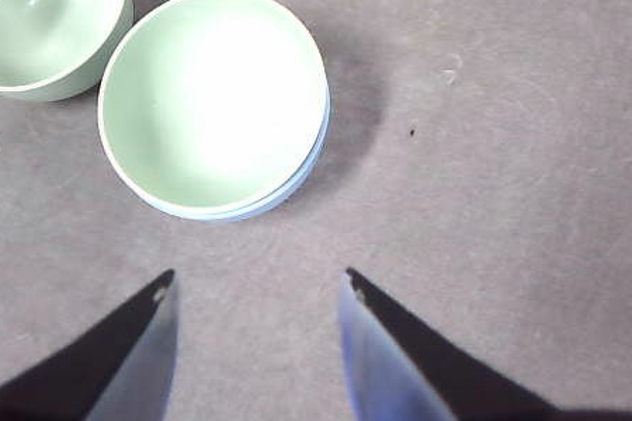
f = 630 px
Query: Could you tell me how far to the left or right the pale green bowl located at (211, 108) is from the fingers (cm)? No need to be exact.
Result: 3 cm to the left, approximately.
Query: What's the forward offset of the pale green bowl located at (211, 108) from the fingertips along the tool axis (cm)? No need to be exact.
Result: Approximately 30 cm.
